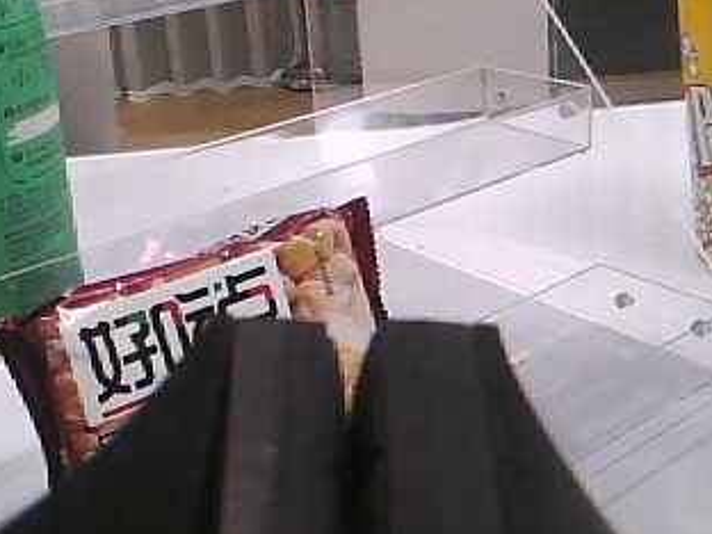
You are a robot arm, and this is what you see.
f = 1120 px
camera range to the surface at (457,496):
9 cm
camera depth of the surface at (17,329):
35 cm
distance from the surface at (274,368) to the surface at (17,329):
27 cm
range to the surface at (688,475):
47 cm
